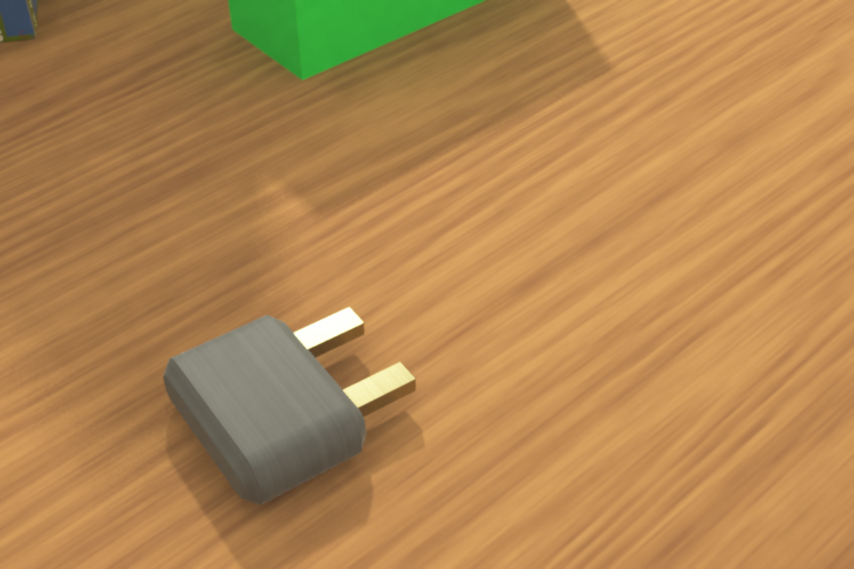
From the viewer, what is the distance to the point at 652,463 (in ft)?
0.876

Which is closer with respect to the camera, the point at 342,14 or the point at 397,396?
the point at 397,396

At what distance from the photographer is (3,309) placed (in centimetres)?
30.5

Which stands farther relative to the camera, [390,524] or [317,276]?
[317,276]

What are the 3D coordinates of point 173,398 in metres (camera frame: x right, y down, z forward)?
(-0.057, 0.026, 0.275)

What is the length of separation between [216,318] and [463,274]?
64mm

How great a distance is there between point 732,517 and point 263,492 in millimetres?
98

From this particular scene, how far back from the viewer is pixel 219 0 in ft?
1.372

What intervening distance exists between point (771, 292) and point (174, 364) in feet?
0.486

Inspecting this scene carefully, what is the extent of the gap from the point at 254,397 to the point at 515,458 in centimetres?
5.9

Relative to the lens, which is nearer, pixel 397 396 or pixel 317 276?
pixel 397 396

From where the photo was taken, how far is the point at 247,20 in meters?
0.392

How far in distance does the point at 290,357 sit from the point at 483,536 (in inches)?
2.31

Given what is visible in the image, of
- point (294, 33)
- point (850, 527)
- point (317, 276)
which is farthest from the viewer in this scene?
point (294, 33)

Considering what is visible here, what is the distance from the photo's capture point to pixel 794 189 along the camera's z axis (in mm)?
338

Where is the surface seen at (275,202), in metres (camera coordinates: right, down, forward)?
(-0.042, -0.023, 0.336)

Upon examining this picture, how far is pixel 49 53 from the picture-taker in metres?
0.394

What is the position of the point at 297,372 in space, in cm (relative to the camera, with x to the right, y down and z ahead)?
(-2.9, 2.0, 26.9)

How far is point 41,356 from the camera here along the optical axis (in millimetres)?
293

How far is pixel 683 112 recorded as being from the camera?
366 millimetres

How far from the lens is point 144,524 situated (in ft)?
0.840

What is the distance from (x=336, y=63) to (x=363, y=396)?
0.495 ft

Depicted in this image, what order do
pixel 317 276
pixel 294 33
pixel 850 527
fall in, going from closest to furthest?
1. pixel 850 527
2. pixel 317 276
3. pixel 294 33
